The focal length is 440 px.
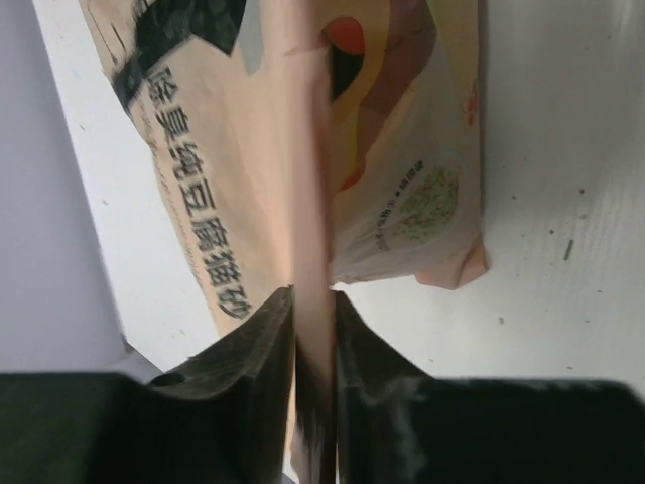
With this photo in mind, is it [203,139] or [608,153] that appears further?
[608,153]

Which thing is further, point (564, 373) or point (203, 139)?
point (564, 373)

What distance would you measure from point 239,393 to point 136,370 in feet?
2.649

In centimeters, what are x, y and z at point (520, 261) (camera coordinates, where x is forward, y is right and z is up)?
(23.2, 10.6, -1.1)

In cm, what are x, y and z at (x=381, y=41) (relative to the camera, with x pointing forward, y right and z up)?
(12.0, 1.6, 5.5)

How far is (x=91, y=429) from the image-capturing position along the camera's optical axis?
32 millimetres

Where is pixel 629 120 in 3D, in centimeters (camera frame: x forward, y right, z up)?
(17.9, 12.8, 5.1)

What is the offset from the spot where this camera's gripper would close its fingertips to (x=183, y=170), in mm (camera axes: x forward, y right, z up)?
(8, -47, 44)

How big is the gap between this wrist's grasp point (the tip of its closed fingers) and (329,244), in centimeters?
4.6

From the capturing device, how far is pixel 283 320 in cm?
11.3

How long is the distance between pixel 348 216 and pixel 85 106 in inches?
21.42

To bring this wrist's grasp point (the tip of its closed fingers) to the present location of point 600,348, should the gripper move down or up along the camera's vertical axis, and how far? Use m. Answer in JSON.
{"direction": "down", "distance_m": 0.036}

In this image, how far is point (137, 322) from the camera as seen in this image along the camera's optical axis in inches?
27.29

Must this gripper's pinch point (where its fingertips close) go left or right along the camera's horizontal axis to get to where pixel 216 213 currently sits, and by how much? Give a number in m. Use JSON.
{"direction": "left", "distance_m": 0.035}

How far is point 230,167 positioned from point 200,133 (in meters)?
0.016

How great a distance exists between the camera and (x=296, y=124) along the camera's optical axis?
0.323 ft

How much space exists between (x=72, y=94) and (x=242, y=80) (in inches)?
21.34

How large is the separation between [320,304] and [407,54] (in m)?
0.078

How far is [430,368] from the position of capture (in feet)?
0.990

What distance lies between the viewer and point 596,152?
0.192m

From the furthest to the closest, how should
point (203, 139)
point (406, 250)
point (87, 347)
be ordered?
point (87, 347) → point (406, 250) → point (203, 139)

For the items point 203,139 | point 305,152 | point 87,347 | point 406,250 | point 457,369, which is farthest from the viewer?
point 87,347

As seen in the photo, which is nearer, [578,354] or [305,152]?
[305,152]

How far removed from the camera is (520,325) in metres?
0.245

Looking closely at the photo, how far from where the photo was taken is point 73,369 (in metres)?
0.754

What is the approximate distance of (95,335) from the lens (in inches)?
30.29

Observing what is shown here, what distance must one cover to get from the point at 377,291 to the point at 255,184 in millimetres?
187
